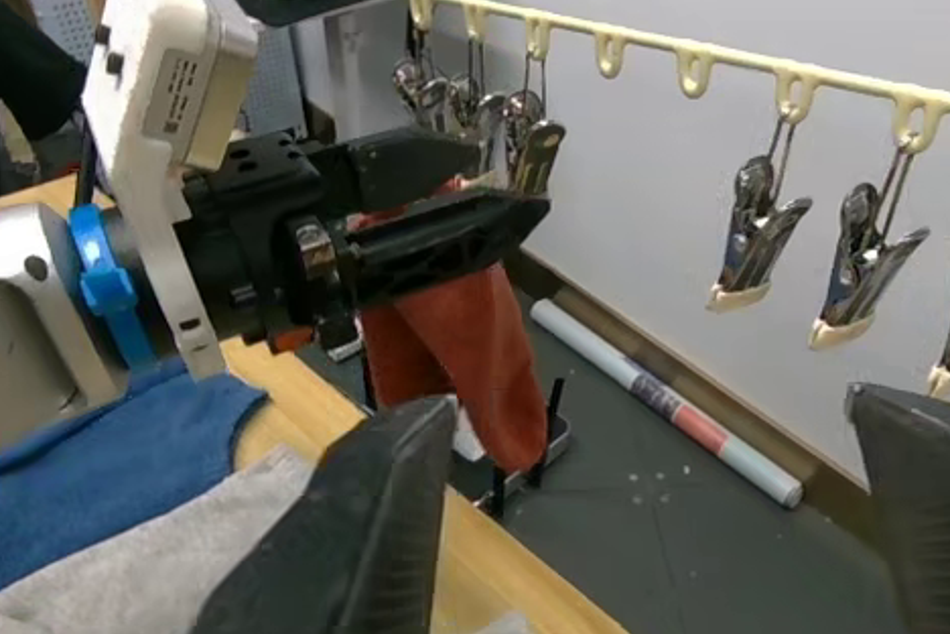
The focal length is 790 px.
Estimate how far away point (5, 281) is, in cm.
19.9
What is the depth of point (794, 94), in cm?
21.9
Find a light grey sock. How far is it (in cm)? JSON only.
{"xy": [120, 602], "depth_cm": 34.5}
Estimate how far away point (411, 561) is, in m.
0.078
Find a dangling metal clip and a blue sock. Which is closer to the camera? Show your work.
Dangling metal clip: at (760, 230), depth ≈ 23.3 cm
Blue sock: at (65, 490), depth ≈ 39.4 cm
Comparison: 23.3 < 39.4
Closer: dangling metal clip
